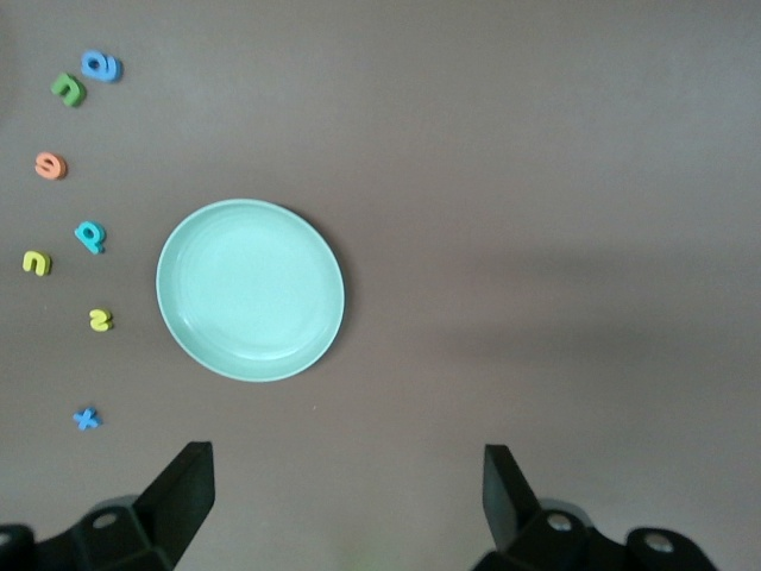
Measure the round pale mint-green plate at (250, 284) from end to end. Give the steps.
Real size ≈ 19.7 cm
Edges: (156, 283), (343, 297)
Apparent size = √((343 − 156)² + (297 − 283)²) = 188 px
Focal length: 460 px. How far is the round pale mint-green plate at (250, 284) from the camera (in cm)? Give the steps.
Depth = focal length × real size ÷ apparent size = 460 × 19.7 ÷ 188 = 48.2 cm
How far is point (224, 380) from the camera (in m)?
0.538
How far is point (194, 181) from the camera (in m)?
0.476
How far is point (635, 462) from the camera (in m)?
0.546
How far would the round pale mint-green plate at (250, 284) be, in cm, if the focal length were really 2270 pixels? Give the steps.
Depth = focal length × real size ÷ apparent size = 2270 × 19.7 ÷ 188 = 237.9 cm
